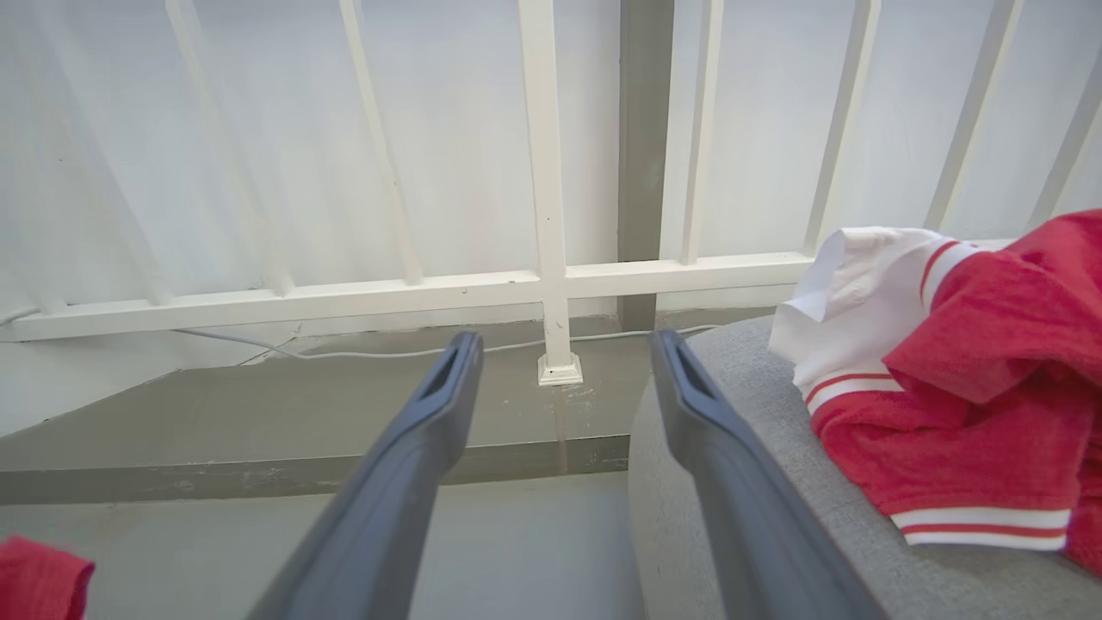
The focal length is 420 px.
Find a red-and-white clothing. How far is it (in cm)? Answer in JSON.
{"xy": [939, 332], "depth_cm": 15.0}
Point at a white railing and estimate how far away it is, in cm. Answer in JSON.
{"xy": [564, 282], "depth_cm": 62.5}
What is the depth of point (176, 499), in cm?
61.4
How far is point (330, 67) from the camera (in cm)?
69.9
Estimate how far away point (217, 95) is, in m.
0.495
